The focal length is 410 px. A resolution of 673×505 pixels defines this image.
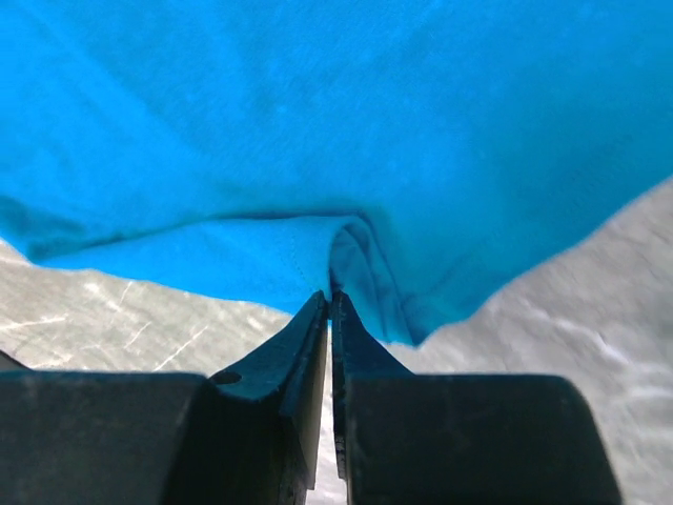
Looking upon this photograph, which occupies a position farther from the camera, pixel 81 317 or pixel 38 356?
pixel 38 356

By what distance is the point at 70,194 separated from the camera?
175mm

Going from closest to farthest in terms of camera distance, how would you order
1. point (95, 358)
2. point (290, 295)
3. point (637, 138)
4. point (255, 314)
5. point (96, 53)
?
point (637, 138) < point (96, 53) < point (290, 295) < point (255, 314) < point (95, 358)

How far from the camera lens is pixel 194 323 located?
0.21 meters

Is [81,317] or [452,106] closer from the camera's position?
[452,106]

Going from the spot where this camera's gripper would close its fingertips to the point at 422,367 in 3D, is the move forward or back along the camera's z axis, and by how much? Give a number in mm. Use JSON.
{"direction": "forward", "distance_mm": 47}

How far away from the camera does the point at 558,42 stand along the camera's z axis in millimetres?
106

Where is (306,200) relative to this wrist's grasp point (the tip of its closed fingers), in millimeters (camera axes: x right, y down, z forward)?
(-9, -37, 4)

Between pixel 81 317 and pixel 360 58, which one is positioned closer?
pixel 360 58

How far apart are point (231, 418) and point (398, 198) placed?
4.55 inches

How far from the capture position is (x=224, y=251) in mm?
172

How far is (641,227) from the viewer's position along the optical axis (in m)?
0.13

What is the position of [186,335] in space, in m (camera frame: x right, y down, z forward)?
(-0.085, 0.046, 0.222)

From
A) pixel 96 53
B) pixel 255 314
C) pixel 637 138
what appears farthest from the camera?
pixel 255 314

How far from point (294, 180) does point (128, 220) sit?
81mm

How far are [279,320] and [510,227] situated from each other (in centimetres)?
11.3

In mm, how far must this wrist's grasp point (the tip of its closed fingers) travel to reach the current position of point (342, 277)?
13

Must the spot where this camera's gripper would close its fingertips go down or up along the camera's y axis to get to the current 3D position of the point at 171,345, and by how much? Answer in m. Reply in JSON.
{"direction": "down", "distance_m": 0.035}

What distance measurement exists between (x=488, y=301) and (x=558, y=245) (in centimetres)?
3.6

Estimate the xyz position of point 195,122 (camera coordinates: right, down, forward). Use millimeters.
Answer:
(-52, -44, 143)

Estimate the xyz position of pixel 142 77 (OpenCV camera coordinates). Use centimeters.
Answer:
(-6.8, -5.8, 13.8)

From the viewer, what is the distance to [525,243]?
14.3 cm

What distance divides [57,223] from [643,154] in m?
0.23

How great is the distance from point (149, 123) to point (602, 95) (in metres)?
0.14

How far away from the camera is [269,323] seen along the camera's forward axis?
201 mm

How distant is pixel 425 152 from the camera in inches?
5.22

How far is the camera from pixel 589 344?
166 millimetres
